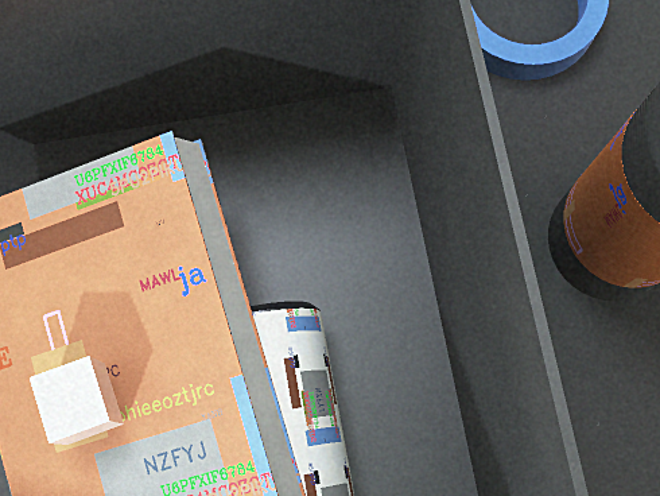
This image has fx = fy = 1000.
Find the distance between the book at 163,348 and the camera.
482 millimeters
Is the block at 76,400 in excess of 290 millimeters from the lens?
yes
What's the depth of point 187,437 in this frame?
478 millimeters
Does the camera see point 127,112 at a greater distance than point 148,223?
yes
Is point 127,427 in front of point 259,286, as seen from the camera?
yes
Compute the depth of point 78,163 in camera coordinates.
604 millimeters
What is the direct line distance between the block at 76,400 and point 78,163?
194 millimeters
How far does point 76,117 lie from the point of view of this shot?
579 millimeters
